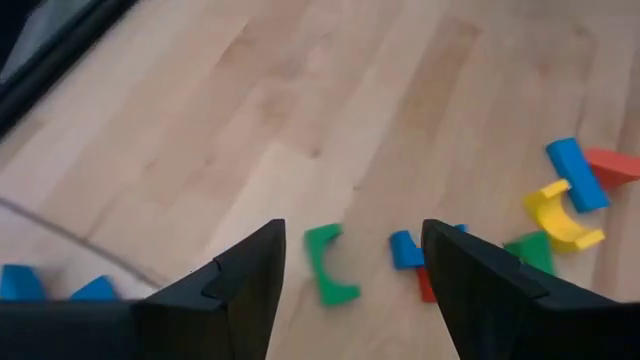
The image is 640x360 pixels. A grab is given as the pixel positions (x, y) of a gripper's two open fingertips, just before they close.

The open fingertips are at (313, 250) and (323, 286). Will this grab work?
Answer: No

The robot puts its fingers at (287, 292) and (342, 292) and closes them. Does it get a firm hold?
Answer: No

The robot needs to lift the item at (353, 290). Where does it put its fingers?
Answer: [[300, 273], [335, 263]]

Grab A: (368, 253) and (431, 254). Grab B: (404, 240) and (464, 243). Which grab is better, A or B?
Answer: A

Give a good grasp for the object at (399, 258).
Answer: [[363, 249], [433, 253]]

